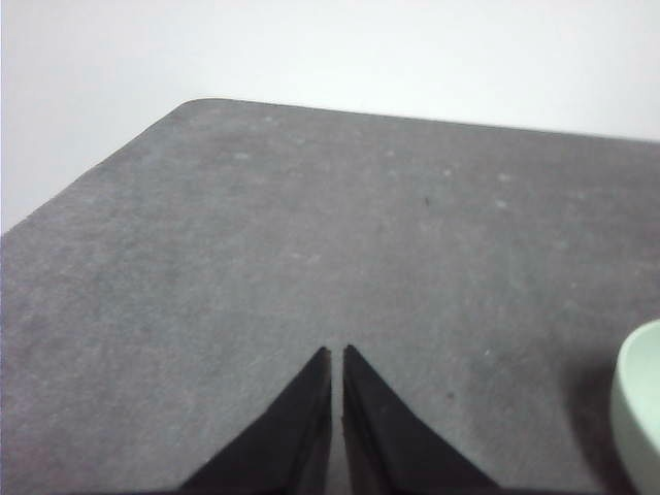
<question>What's farther from the viewpoint: the spot at pixel (372,330) or the spot at pixel (456,232)?</question>
<answer>The spot at pixel (456,232)</answer>
<question>Which object, the spot at pixel (292,403) or the spot at pixel (231,105), has more distance to the camera?</question>
<answer>The spot at pixel (231,105)</answer>
<question>What's the distance from my viewpoint to the spot at pixel (426,205)? Round it. Don't use digits.</question>
<answer>Eighteen inches</answer>
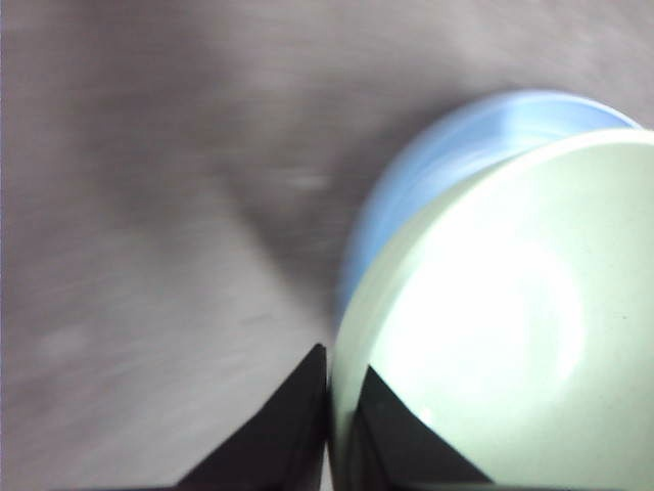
<question>What's farther from the viewpoint: the spot at pixel (38,181) or the spot at pixel (483,323)?</question>
<answer>The spot at pixel (38,181)</answer>
<question>Which object, the spot at pixel (146,209) or the spot at pixel (588,82), has more distance to the camera?</question>
<answer>The spot at pixel (588,82)</answer>
<question>What's the distance from my viewpoint to the spot at pixel (524,318)? Round it. Don't use digits.</question>
<answer>Six inches</answer>
